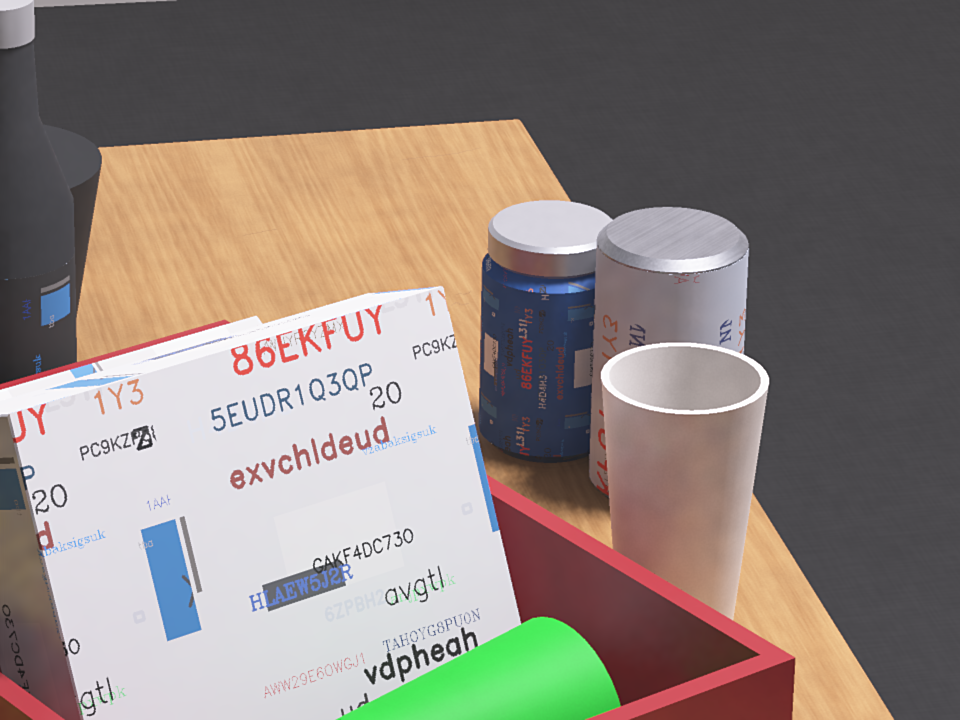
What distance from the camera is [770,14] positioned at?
4.608 meters

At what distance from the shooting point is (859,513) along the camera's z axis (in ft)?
11.784

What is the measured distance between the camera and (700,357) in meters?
1.882

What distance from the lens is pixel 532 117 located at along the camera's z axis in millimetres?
4342

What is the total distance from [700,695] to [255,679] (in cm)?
17.3

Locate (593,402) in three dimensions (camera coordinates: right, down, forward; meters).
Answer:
(0.050, 0.019, 1.998)

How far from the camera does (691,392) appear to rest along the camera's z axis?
188.8 cm

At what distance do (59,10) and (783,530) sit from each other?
4.294ft

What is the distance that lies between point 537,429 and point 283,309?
8.17 inches

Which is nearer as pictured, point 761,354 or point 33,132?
point 33,132

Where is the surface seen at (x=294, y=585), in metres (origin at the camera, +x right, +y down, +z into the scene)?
(-0.072, 0.087, 1.749)

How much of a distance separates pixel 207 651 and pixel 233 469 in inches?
2.77

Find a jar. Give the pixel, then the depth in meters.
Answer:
[539,330], 2.006 meters

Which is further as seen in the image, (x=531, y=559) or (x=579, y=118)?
(x=579, y=118)

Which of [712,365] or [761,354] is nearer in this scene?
[712,365]

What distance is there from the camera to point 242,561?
68.36 inches

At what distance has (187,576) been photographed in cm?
172.2

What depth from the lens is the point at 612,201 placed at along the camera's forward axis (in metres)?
4.158
